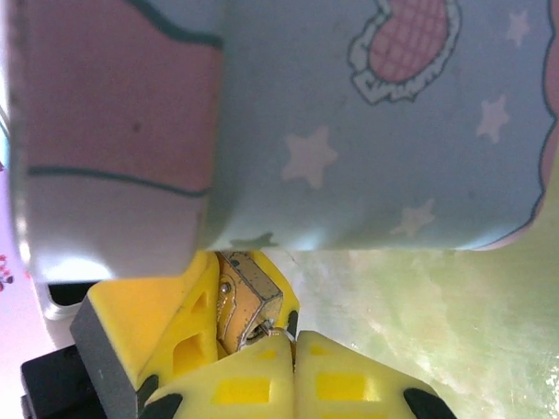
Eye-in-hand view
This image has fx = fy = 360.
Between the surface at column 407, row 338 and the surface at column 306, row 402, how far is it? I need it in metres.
0.09 m
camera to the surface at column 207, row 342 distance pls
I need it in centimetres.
10 cm
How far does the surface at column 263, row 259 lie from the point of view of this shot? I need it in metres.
0.11 m
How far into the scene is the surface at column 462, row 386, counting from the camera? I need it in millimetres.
114 mm
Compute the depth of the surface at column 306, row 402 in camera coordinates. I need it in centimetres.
6 cm
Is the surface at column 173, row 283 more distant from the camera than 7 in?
No
